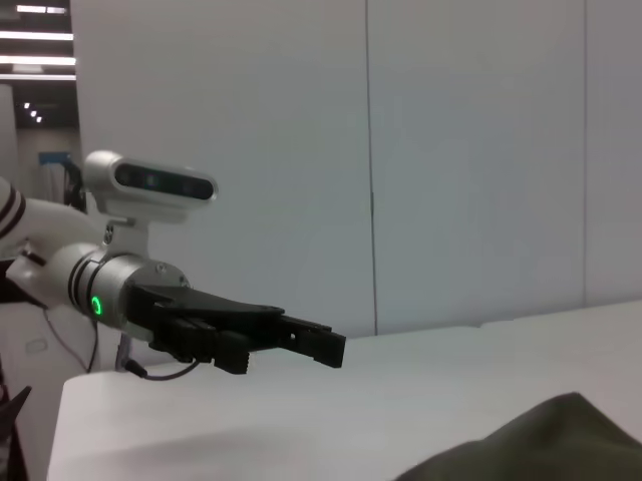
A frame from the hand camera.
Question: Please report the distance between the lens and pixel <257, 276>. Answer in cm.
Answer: 87.0 cm

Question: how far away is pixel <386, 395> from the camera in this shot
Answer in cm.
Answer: 65.4 cm

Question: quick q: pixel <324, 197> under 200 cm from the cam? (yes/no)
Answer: yes

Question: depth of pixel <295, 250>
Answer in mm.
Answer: 887 mm

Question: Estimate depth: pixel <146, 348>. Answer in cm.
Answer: 81.9 cm

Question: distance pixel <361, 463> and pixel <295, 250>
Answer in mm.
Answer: 429 mm

